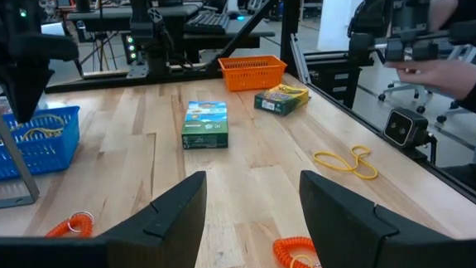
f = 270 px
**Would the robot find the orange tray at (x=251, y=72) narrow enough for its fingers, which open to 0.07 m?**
Nope.

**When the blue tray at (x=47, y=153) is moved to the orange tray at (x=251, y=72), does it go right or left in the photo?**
right

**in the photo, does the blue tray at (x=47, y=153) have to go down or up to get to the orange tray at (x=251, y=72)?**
up

